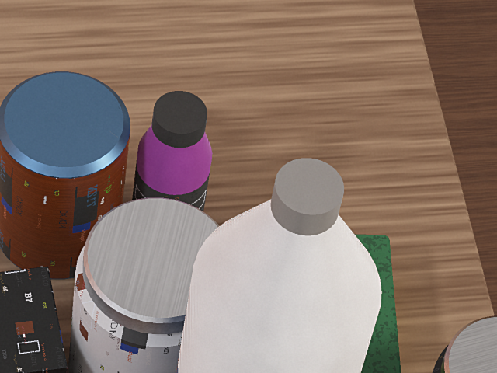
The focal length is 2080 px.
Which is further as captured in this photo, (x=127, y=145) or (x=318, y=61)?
(x=318, y=61)

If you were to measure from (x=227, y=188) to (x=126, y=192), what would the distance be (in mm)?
63

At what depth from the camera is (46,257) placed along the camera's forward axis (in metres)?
1.196

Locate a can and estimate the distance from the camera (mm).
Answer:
(59, 167), 1131 mm

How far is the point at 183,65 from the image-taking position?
132.4cm

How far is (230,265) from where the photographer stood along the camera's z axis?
927mm

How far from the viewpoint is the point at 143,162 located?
1.169 metres

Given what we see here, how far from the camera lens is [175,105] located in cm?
115.0

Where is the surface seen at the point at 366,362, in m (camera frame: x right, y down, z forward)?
(0.066, 0.098, 1.162)

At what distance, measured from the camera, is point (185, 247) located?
1.095m

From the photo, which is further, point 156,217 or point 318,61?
point 318,61

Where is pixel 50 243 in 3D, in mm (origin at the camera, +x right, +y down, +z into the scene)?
(-113, 33, 1185)

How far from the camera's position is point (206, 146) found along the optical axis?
1167mm

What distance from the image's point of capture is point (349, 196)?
1278mm

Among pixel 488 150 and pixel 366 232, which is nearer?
pixel 366 232

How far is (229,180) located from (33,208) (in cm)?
15.8

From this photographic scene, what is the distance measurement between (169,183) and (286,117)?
0.535 feet

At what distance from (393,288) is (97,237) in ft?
0.637
